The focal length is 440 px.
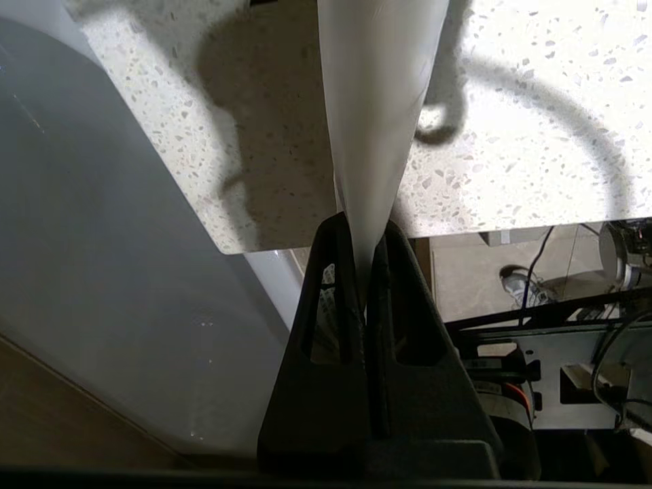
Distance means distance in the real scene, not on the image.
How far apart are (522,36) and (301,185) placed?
128 millimetres

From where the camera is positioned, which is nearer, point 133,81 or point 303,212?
point 133,81

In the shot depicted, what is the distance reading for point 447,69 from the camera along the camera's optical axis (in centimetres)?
19.1

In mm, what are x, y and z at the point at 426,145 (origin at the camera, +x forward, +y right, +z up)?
(221, 50, 49)

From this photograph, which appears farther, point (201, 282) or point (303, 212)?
point (201, 282)

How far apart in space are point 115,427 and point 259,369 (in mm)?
488

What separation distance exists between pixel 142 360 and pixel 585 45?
4.488 feet

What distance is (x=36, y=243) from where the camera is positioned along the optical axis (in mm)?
912

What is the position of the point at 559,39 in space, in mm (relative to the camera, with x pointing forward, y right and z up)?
(177, 93, 82)

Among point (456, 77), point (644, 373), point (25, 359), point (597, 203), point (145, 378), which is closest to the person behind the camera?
point (456, 77)

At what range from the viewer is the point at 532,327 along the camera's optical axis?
37.0 cm

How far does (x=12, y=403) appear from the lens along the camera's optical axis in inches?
43.68

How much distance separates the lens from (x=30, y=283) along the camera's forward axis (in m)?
0.994

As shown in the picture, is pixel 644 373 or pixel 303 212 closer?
pixel 303 212

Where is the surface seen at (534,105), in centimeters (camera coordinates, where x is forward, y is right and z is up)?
(19.9, 9.4, 6.2)

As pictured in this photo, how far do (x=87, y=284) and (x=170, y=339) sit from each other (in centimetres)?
34.5

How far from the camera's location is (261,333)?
1.431 meters

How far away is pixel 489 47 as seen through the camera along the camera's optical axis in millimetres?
182

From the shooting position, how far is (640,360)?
14.12 inches

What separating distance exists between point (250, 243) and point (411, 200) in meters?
0.110

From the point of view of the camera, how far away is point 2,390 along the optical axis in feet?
3.574

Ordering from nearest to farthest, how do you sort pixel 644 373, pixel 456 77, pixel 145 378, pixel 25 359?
pixel 456 77, pixel 644 373, pixel 25 359, pixel 145 378

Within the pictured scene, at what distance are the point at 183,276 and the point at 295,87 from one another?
1.066m
